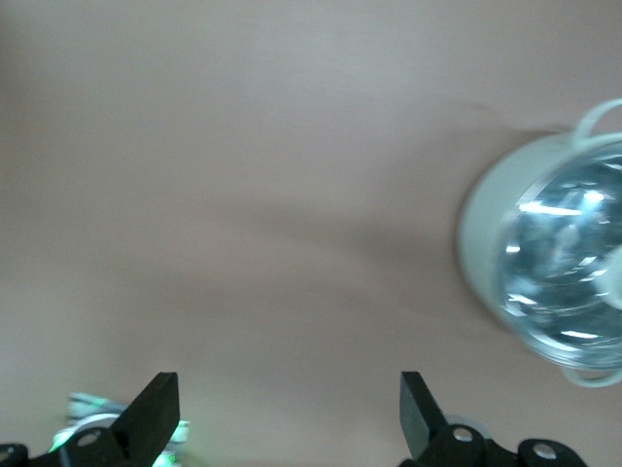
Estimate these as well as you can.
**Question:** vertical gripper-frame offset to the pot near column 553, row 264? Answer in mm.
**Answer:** Up 3 mm

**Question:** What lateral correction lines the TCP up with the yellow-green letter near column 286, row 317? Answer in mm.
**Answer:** No yellow-green letter visible

